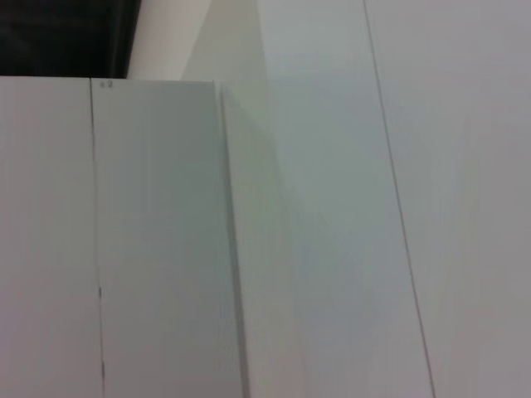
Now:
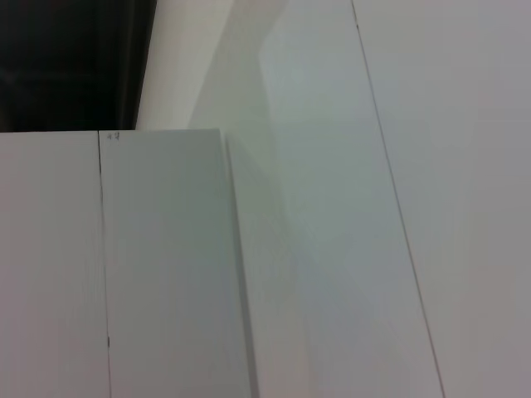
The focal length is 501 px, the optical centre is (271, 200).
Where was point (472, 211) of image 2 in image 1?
[462, 167]
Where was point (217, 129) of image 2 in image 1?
[212, 82]
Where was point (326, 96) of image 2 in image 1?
[325, 50]
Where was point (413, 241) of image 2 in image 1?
[403, 196]
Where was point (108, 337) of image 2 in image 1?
[100, 283]
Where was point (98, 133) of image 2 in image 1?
[90, 80]
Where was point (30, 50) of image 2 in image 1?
out of view
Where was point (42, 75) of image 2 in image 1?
[31, 20]
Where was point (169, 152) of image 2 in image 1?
[163, 103]
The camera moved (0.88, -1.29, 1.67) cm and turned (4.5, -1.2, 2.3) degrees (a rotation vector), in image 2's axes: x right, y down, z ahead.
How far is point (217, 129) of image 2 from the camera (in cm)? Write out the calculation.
In image 1: (212, 82)
Lens distortion: small
Corrected for the turn = (212, 82) rotated by (-4.5, 1.2, -2.3) degrees = (220, 125)
Disparity in y = 125 − 129 = -4 px, too small to triangulate
Estimated depth ≈ 153.4 cm
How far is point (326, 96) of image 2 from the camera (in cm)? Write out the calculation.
In image 1: (325, 50)
Lens distortion: small
Corrected for the turn = (325, 50) rotated by (-4.5, 1.2, -2.3) degrees = (329, 89)
Disparity in y = 89 − 96 = -7 px, too small to triangulate
Estimated depth ≈ 86.7 cm
